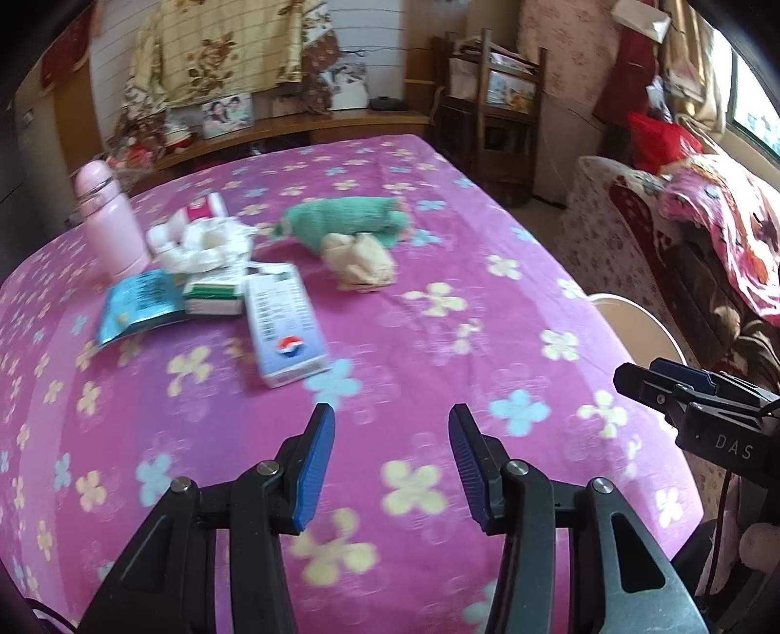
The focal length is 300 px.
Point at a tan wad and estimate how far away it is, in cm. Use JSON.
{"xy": [361, 261], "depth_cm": 23.2}
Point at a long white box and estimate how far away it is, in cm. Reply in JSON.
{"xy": [285, 324], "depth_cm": 20.9}
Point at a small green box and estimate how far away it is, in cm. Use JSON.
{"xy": [215, 295], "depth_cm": 20.8}
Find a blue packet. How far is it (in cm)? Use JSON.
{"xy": [139, 307], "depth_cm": 19.2}
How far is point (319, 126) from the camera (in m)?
1.06
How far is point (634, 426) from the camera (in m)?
0.17
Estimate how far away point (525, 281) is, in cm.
27.9
